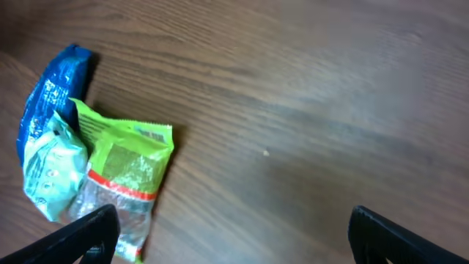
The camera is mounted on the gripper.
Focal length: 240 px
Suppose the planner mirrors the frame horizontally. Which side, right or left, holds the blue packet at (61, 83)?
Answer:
Right.
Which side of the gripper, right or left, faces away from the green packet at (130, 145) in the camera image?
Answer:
Right.
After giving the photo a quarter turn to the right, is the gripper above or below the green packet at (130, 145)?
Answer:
Below.
